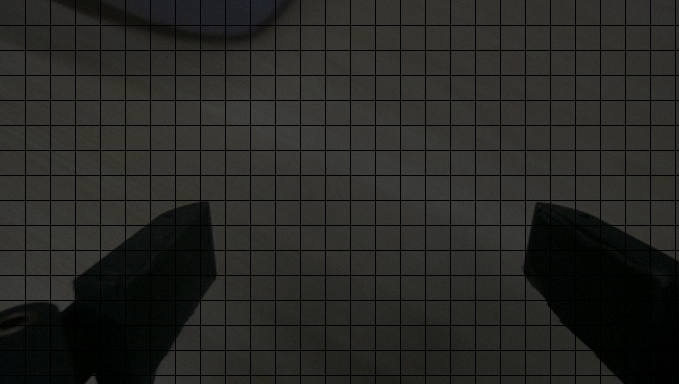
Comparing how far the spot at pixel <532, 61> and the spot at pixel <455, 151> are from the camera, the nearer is the spot at pixel <455, 151>.
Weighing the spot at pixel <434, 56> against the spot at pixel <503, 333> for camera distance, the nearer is the spot at pixel <503, 333>.
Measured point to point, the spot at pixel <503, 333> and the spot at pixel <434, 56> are 5 inches apart.
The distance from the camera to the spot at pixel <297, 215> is 6 inches.
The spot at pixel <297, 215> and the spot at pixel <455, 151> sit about 3 inches from each other.
